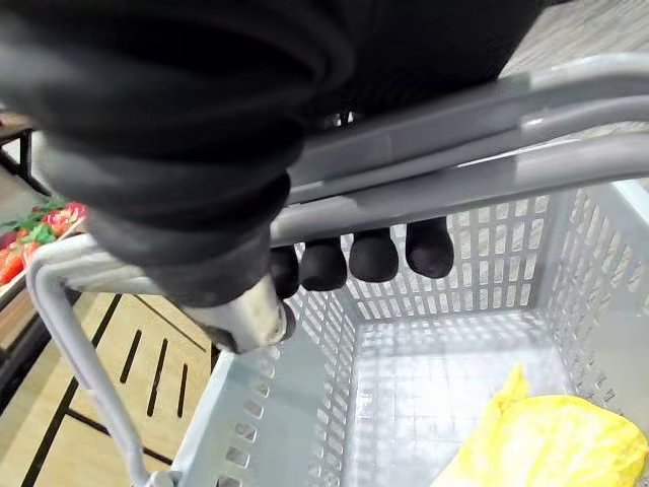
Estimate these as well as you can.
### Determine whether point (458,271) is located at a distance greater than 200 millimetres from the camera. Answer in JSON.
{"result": true}

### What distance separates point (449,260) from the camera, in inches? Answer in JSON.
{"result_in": 4.5}

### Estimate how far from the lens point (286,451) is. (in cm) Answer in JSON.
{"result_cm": 24.2}

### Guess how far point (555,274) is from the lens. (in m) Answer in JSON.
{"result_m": 0.269}

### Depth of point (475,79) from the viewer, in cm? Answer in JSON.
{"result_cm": 6.8}

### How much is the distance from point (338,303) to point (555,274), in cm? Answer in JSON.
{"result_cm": 20.3}

